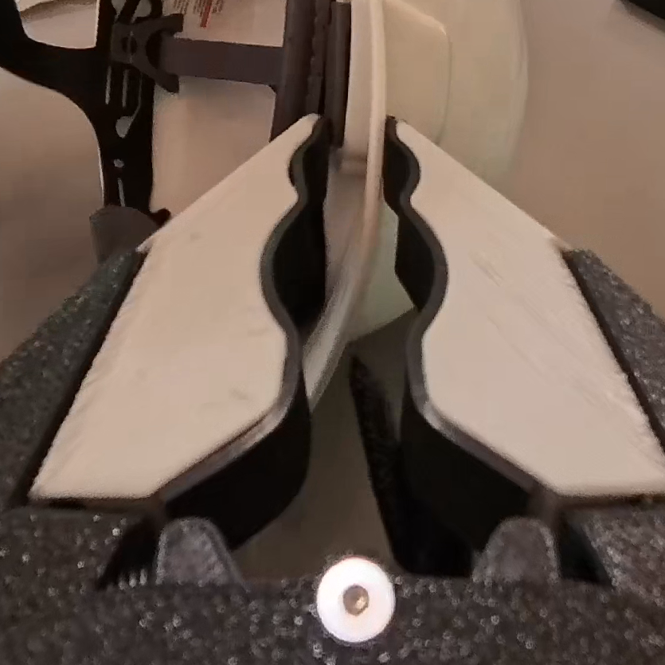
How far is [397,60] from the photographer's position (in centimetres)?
13.4

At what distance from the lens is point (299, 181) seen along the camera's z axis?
0.11 metres

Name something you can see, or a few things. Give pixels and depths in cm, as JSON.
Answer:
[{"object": "grey table", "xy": [633, 171], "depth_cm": 34.8}]

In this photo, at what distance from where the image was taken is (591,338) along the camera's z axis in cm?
8.1

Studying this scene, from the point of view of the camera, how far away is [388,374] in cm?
29.6
